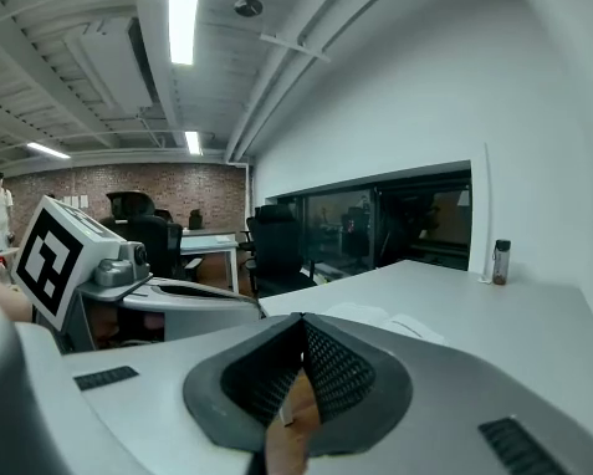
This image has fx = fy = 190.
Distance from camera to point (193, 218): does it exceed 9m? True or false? false
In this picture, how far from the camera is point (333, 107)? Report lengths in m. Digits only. 1.65
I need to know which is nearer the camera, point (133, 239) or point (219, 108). point (133, 239)
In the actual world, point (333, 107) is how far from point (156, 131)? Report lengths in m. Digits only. 3.06
